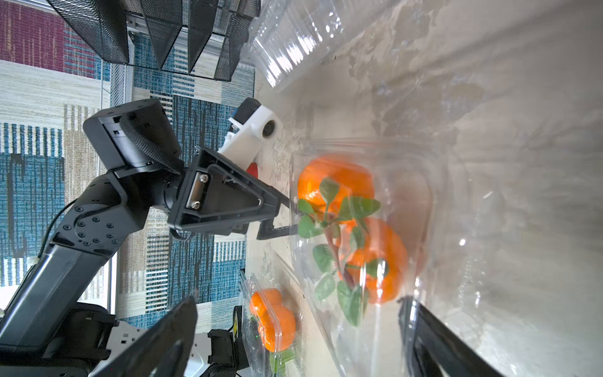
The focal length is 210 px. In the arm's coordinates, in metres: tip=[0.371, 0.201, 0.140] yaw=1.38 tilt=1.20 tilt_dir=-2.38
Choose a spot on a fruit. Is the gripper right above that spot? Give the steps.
Fruit: pixel (285, 336)
Where the gripper would land: (458, 274)
Gap right in the image ≈ -0.242 m
Gap up in the image ≈ -0.148 m
Image right, in the arm's axes = (cos(yaw), sin(yaw)) = (cos(1.38), sin(1.38)) = (0.190, 0.982)
Image up, in the arm's axes = (-sin(yaw), cos(yaw)) = (-0.982, 0.190)
Move = gap right * image right + gap up * image up = -0.242 * (0.190, 0.982) + (-0.148) * (-0.982, 0.190) = (0.099, -0.266) m
Goal = tip + move = (0.371, 0.201) + (0.099, -0.266) = (0.470, -0.065) m
Length of the move = sqrt(0.099^2 + (-0.266)^2) = 0.284 m
Lined up (within 0.02 m)? 0.284 >= 0.02, so no
